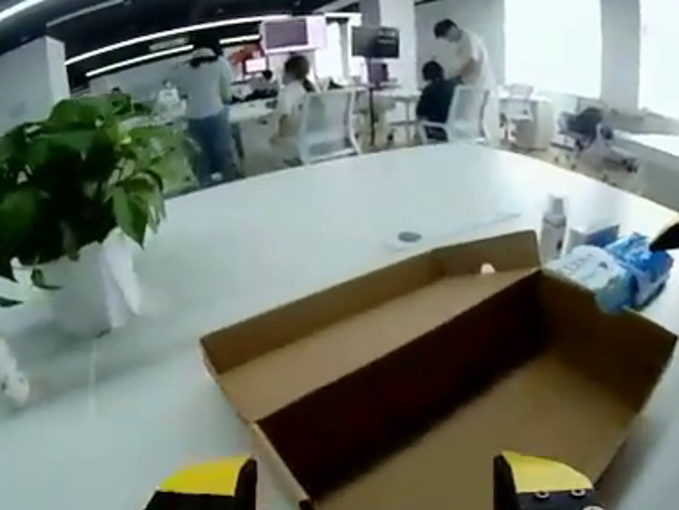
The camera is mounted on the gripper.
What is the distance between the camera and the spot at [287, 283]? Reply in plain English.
Roughly 51.1 cm from the viewpoint.
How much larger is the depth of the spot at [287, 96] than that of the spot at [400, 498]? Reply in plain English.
Around 243.0 cm, I think.
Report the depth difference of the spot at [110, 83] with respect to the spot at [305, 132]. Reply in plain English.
Something like 261.6 cm.
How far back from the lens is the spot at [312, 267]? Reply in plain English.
Roughly 54.5 cm from the viewpoint.
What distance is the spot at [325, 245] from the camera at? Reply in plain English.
I'd say 60.3 cm.
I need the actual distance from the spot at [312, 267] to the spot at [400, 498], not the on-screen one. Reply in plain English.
That's roughly 36.2 cm.
